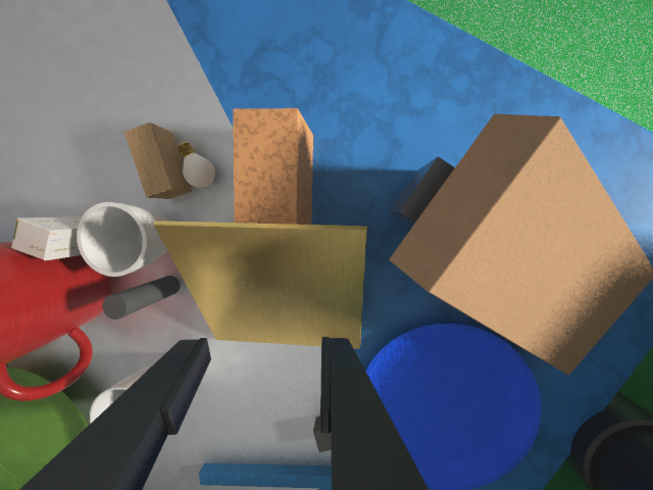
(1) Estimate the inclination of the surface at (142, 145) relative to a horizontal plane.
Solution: Around 0°
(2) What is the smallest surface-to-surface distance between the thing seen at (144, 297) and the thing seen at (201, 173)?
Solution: Around 9.3 centimetres
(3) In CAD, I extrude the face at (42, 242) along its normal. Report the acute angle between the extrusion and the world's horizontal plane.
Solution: Around 88°
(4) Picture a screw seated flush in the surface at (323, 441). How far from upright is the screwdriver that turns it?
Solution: Around 0°
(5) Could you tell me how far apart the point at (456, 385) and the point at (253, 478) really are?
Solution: Around 22.1 centimetres
